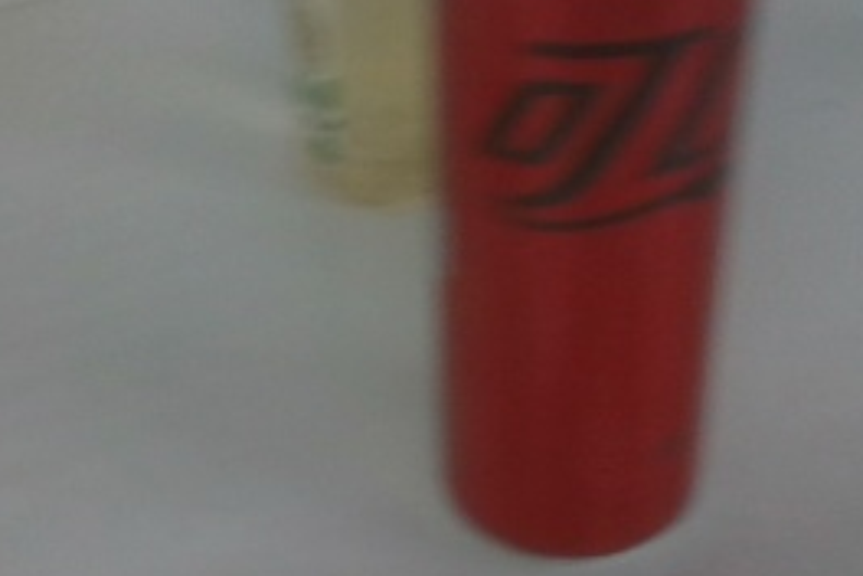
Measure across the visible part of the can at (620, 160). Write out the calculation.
Actual span ≈ 4.9 cm
Edges: (444, 153), (731, 166)
Span in pixels = √((731 − 444)² + (166 − 153)²) = 287 px
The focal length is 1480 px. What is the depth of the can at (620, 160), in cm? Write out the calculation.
Depth = focal length × actual span / span in pixels = 1480 × 4.9 / 287 = 25.3 cm
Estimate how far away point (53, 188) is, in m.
0.458
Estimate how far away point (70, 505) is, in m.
0.339
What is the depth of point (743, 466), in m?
0.332
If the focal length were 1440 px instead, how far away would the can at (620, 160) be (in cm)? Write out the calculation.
Depth = focal length × actual span / span in pixels = 1440 × 4.9 / 287 = 24.6 cm
